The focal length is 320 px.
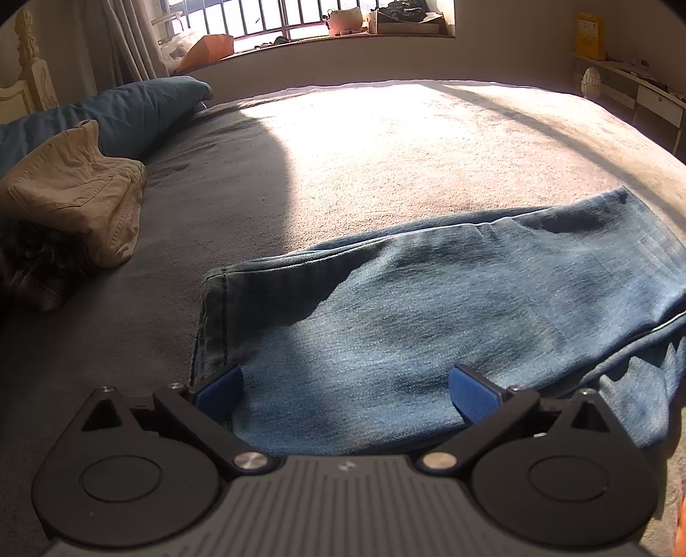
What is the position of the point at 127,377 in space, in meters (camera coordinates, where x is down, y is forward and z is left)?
(0.060, 0.185, 0.157)

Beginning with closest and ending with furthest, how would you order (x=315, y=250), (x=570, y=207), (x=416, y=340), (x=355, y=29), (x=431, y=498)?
(x=431, y=498)
(x=416, y=340)
(x=315, y=250)
(x=570, y=207)
(x=355, y=29)

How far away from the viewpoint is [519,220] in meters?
0.23

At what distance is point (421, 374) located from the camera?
15.1 cm

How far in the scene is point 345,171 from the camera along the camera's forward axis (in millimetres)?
336

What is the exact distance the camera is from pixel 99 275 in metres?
0.27

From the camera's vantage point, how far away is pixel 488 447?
0.206ft

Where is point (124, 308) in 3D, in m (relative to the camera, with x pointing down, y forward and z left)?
(0.013, 0.234, 0.196)

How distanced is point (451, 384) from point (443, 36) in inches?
63.51

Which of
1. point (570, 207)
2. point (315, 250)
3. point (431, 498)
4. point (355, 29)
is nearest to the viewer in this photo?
point (431, 498)

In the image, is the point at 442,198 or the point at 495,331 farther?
the point at 442,198

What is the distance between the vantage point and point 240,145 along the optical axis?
18.17 inches

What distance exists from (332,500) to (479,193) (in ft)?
0.98

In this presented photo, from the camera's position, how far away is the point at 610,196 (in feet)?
0.76

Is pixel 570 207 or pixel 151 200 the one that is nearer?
pixel 570 207

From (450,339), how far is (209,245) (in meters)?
0.22

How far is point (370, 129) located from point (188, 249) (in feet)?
1.03

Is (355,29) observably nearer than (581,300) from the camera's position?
No

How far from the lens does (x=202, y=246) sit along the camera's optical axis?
0.28 metres

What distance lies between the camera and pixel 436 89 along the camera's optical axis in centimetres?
62.4

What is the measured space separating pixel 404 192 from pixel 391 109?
31.0 cm

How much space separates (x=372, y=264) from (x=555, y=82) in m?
1.77

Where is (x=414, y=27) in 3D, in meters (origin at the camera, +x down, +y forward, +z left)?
(-1.288, 1.125, -0.328)
